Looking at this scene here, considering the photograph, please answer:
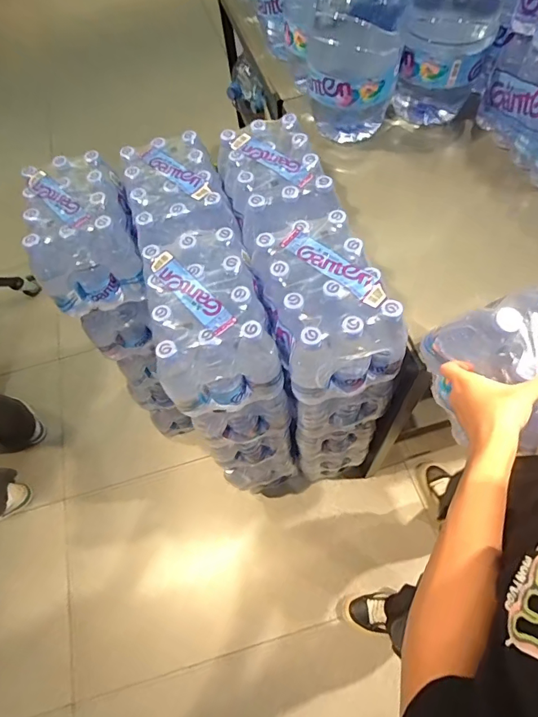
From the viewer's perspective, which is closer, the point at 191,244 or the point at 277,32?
the point at 191,244

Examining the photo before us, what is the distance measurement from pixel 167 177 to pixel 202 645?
129.6 cm

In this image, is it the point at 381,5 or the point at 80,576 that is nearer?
the point at 381,5

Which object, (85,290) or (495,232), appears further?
(495,232)

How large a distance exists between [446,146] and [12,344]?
178.8 centimetres

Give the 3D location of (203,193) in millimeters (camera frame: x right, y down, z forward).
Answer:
(-119, -301, 759)

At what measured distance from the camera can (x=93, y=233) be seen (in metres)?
0.743

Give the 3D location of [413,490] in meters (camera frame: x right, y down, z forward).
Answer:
(0.475, 0.436, 1.371)

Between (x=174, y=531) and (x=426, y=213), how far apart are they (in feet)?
3.996

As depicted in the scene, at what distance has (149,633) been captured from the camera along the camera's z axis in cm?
126.6

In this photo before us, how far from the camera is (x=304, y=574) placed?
4.269 ft

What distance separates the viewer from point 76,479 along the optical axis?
57.95 inches

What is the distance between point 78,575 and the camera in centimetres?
133.4

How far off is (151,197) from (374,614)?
1214 mm

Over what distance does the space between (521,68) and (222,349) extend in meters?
0.787

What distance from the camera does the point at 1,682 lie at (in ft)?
4.005

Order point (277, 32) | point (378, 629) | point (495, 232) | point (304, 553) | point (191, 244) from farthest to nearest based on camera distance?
1. point (304, 553)
2. point (378, 629)
3. point (277, 32)
4. point (495, 232)
5. point (191, 244)

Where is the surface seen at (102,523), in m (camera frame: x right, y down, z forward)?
(-0.558, 0.553, 1.394)

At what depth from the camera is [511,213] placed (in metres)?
0.889

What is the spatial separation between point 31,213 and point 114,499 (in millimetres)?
1011

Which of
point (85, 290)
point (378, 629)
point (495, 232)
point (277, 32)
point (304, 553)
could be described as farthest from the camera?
point (304, 553)

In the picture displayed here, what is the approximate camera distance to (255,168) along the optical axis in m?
0.789

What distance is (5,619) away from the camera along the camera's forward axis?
1287mm
